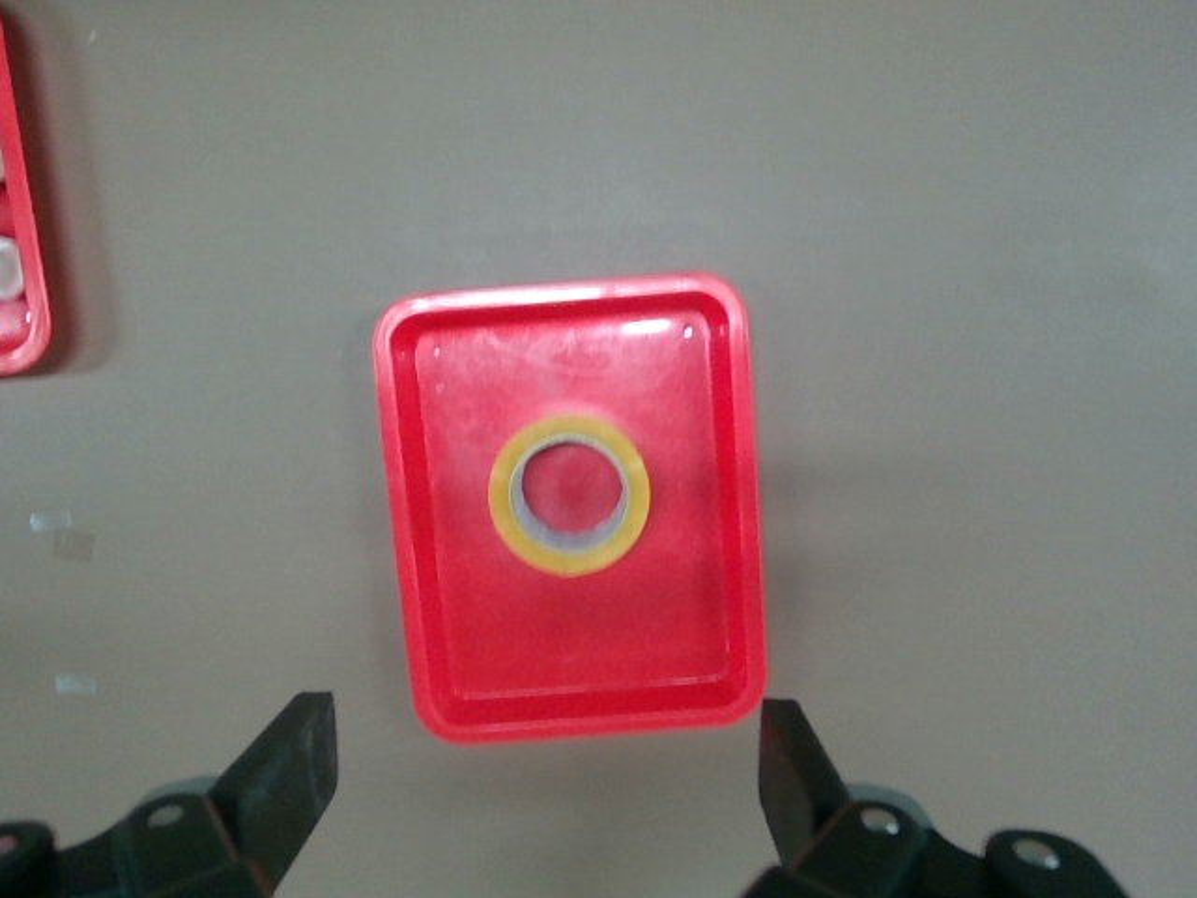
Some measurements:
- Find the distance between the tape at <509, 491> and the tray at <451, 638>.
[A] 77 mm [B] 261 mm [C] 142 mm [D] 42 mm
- [C] 142 mm
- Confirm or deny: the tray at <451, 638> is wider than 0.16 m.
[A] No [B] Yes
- [B] Yes
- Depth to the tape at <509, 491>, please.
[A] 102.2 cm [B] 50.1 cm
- [B] 50.1 cm
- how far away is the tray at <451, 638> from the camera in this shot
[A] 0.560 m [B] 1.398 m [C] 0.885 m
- [A] 0.560 m
